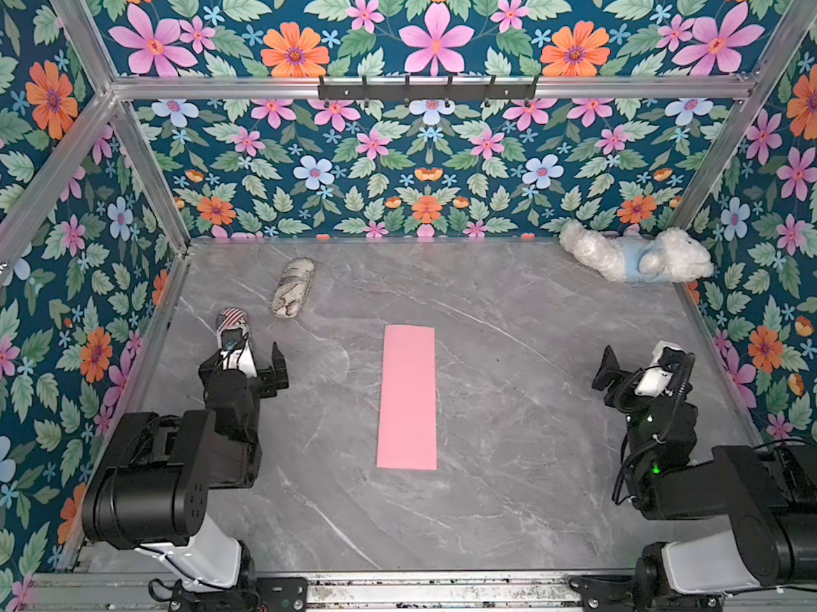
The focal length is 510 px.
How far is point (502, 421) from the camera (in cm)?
94.0
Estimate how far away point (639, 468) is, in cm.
71.5
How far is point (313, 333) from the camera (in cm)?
106.7
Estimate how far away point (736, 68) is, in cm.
93.8
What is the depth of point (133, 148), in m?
1.035
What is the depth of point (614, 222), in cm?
123.3
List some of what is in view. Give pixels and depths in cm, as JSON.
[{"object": "pink rectangular paper sheet", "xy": [407, 434], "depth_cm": 92.1}, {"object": "black hook rail", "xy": [450, 92], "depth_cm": 93.6}, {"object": "white plush toy", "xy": [669, 255], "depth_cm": 107.3}]
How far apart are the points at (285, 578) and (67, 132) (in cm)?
79.9
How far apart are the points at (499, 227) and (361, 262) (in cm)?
34.6
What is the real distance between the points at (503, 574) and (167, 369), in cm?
71.5
